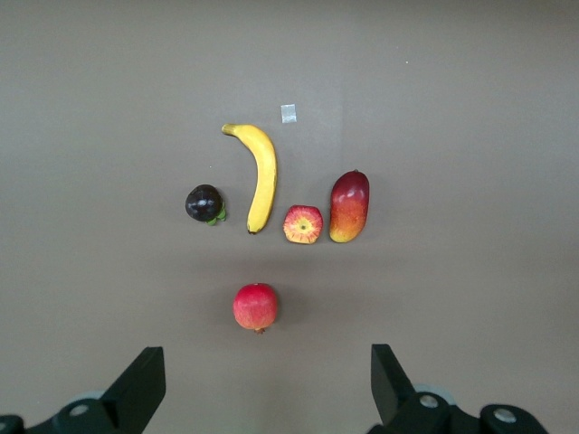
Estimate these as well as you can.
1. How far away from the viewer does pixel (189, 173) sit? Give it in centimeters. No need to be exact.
62 cm
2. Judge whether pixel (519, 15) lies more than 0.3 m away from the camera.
Yes
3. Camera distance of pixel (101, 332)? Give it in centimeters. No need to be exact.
67 cm
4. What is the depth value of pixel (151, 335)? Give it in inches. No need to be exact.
26 in
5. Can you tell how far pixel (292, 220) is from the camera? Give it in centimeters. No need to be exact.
57 cm
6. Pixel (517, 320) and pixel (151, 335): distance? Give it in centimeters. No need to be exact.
69 cm
